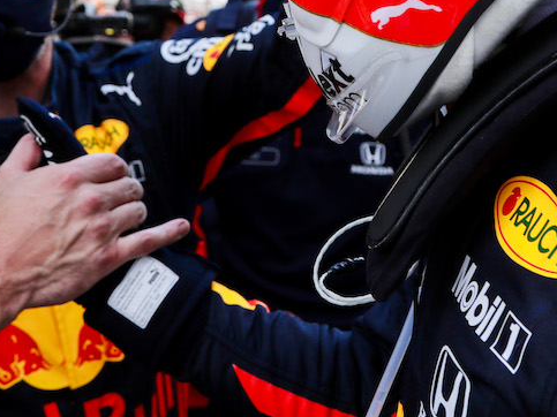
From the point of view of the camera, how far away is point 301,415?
4.25 ft

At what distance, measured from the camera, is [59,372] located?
185 centimetres

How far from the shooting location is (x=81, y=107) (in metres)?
2.05

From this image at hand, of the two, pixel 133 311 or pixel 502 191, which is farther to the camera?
pixel 133 311

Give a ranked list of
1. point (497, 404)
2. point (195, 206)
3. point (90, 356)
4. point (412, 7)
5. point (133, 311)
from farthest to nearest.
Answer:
point (195, 206)
point (90, 356)
point (133, 311)
point (412, 7)
point (497, 404)

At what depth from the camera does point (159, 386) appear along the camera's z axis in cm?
198

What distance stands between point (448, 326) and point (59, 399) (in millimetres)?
1199

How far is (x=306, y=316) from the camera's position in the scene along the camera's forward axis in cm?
276

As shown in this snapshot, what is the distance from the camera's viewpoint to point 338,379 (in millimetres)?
1292

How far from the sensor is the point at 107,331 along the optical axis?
1.39 metres

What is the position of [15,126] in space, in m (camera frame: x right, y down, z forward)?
(-0.57, -0.18, 1.95)

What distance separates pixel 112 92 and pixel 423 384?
135cm

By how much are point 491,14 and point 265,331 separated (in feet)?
2.23

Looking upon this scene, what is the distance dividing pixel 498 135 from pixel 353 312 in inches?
82.3

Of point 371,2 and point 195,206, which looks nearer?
point 371,2

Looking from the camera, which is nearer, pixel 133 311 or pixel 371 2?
pixel 371 2

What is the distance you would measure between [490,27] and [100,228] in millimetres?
759

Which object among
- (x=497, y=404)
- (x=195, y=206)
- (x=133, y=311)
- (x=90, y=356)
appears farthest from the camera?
(x=195, y=206)

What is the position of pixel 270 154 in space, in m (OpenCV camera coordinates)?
(-0.02, -0.17, 2.76)

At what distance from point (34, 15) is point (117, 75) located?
257 millimetres

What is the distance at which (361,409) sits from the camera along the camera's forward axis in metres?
1.27

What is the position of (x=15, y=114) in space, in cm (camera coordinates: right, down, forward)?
(-61, -22, 207)

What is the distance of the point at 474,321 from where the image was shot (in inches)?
30.8
